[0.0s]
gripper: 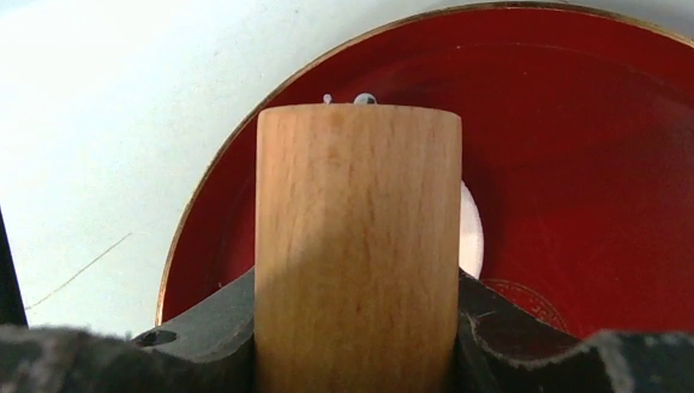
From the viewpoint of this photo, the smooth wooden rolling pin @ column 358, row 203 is 7.4 cm away.
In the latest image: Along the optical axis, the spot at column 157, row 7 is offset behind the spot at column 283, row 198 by 18.6 cm.
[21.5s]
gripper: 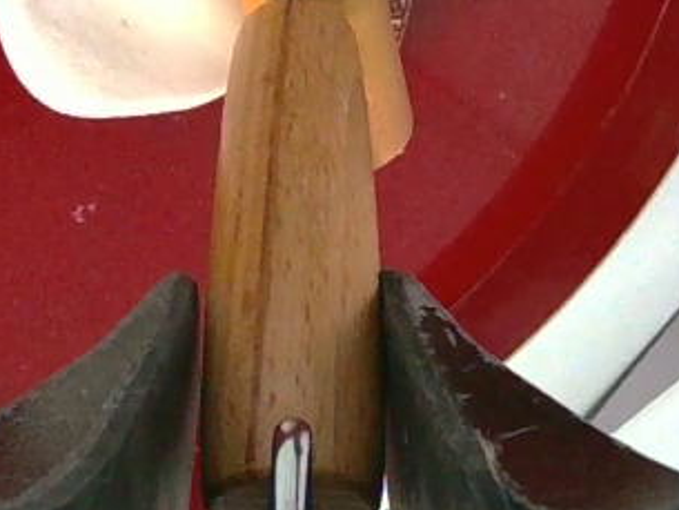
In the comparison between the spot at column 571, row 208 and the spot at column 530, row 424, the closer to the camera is the spot at column 530, row 424.
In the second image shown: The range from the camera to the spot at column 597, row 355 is 43.4 cm.
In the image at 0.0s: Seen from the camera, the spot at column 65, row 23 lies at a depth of 27.5 cm.
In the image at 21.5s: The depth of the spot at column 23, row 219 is 21.2 cm.
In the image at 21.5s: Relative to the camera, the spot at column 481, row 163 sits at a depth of 29.9 cm.
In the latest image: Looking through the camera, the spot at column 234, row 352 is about 10.8 cm away.
